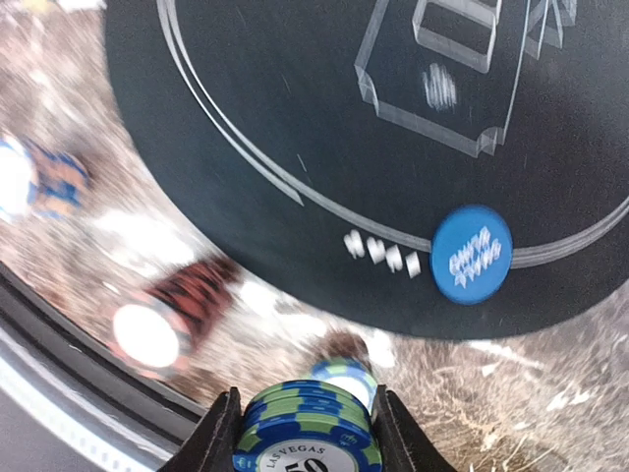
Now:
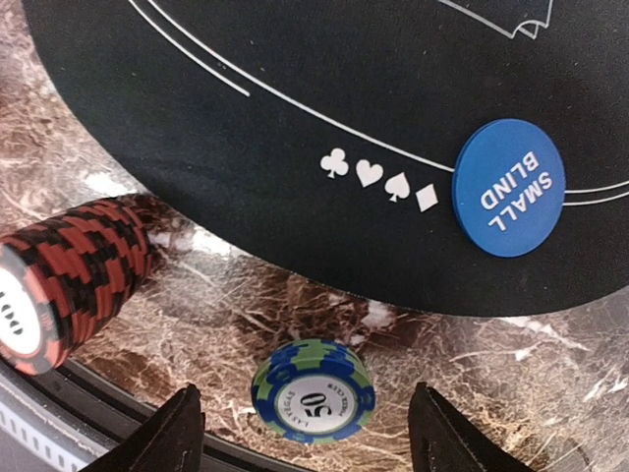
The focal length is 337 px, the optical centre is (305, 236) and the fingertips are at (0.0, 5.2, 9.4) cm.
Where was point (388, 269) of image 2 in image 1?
[387, 310]
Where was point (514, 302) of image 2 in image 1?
[477, 331]
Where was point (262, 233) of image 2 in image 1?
[305, 286]
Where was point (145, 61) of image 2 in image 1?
[224, 166]
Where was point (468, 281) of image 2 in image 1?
[442, 318]
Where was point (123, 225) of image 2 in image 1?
[212, 280]
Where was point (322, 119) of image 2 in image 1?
[345, 210]
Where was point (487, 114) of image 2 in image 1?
[456, 207]
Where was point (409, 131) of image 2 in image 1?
[401, 218]
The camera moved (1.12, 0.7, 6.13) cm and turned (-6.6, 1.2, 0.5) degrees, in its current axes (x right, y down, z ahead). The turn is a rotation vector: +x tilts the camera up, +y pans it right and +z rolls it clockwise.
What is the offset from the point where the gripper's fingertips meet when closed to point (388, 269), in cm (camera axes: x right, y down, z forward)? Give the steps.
Match in image 1: (387, 310)
Lens distortion: small
Corrected for the turn = (387, 310) rotated by (6.6, -1.2, -0.5) degrees = (379, 269)
Shift in x = 379 - 388 = -9 px, too small to triangulate
Estimated depth ≈ 11.2 cm
Right of the camera = (x - centre x) × depth / focal length = (388 - 305) × 11.2 / 337 = 2.8 cm
Down from the camera = (y - centre y) × depth / focal length = (269 - 236) × 11.2 / 337 = 1.1 cm
From the fingertips = (right, down, depth) - fingertips = (2.8, 1.1, 11.2) - (0.0, 5.2, 9.4) = (2.8, -4.1, 1.8) cm
Would the fingertips close on that exact spot? no
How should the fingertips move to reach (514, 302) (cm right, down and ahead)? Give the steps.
Match in image 1: (477, 331)
Lens distortion: large, but it mostly cancels out here
Corrected for the turn = (477, 331) rotated by (6.6, -1.2, -0.5) degrees = (465, 288)
Shift in x = 465 - 514 = -49 px
Pixels from centre = 465 - 305 = 160 px
Depth = (focal length × move right - pixels from centre × move ahead) / shift = (337 × 1.12 - 160 × 6.13) / (-49) = (377.44 - 980.8) / (-49) = -603.36 / (-49) = 12.3 cm
Right of the camera ≈ 8.9 cm
Down from the camera ≈ 2.8 cm
From the fingertips = (right, down, depth) - fingertips = (8.9, 2.8, 12.3) - (0.0, 5.2, 9.4) = (8.9, -2.4, 2.9) cm
Would the fingertips close on that exact spot? no
